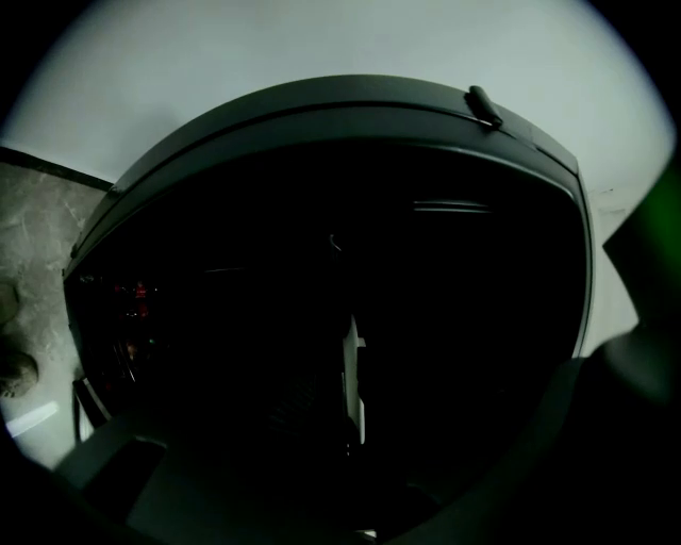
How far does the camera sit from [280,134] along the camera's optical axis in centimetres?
3.4

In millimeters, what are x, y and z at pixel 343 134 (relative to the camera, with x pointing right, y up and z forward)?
(0, 36, 35)

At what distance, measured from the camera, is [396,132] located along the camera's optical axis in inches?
1.34

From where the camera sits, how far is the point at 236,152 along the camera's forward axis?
0.04 m

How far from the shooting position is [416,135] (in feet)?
0.11

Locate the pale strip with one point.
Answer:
(353, 372)

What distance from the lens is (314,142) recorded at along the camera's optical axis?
3.5cm

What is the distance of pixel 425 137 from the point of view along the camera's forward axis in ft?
0.11

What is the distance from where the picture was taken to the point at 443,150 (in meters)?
0.04

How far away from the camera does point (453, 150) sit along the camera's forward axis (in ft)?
0.11
